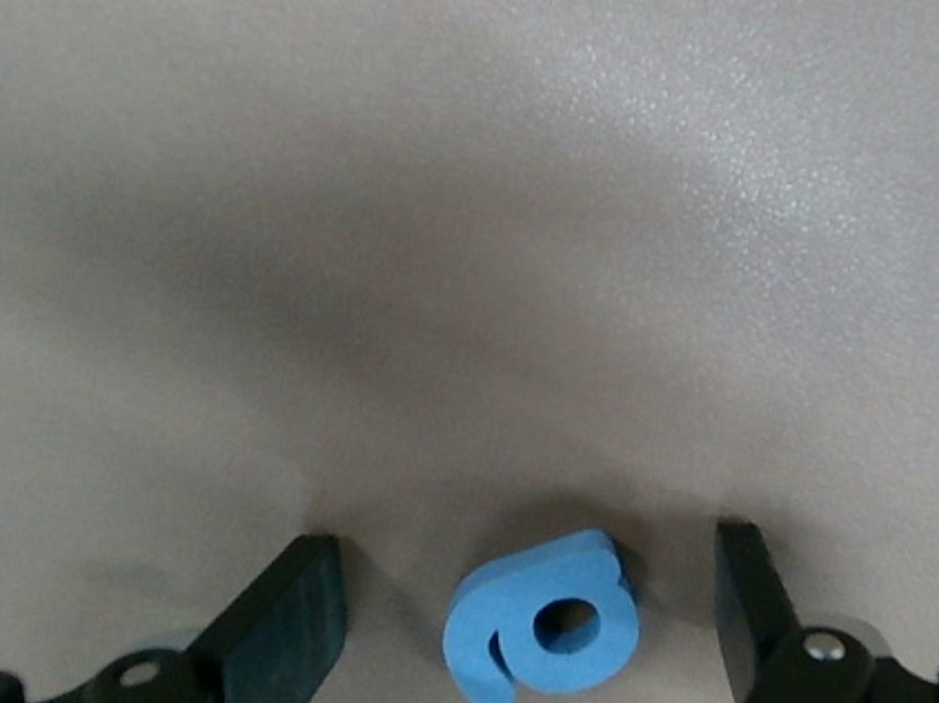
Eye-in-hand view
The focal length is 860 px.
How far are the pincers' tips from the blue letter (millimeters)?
The gap is 21 millimetres.
